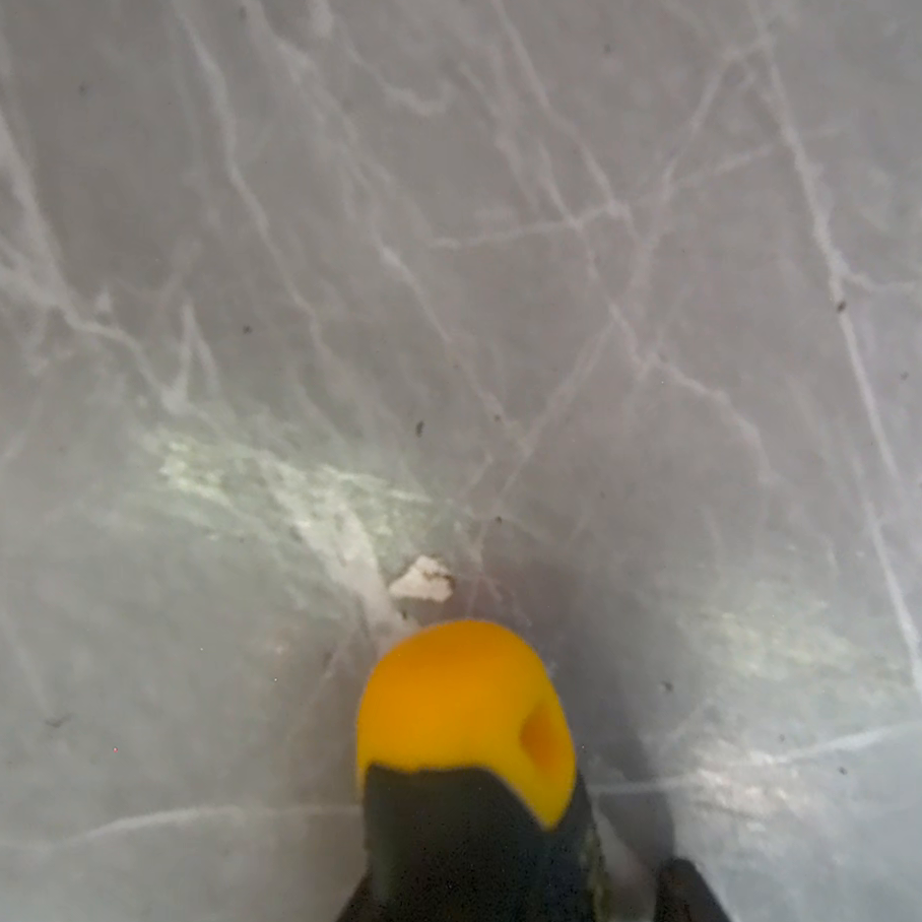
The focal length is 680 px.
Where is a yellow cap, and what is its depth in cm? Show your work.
Location: (460, 704)
Opposite edges: (363, 692), (571, 738)
Size in pixels = √((571 − 363)² + (738 − 692)²) = 213 px
Actual size ≈ 2.4 cm
Distance from the camera = focal length × actual size ÷ size in pixels = 680 × 2.4 ÷ 213 = 7.7 cm
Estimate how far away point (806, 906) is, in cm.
10.0
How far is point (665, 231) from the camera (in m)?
0.08
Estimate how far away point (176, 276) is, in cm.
8.0
